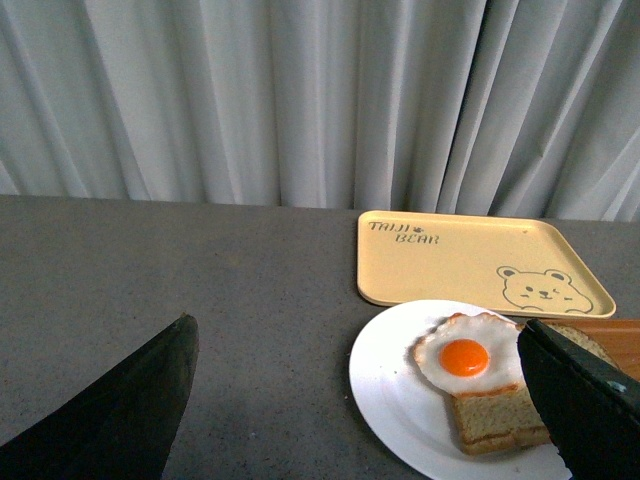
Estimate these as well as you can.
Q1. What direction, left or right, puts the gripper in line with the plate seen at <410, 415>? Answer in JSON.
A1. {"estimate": "right"}

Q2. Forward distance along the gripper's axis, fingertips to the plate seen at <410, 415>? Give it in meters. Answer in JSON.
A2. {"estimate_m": 0.151}

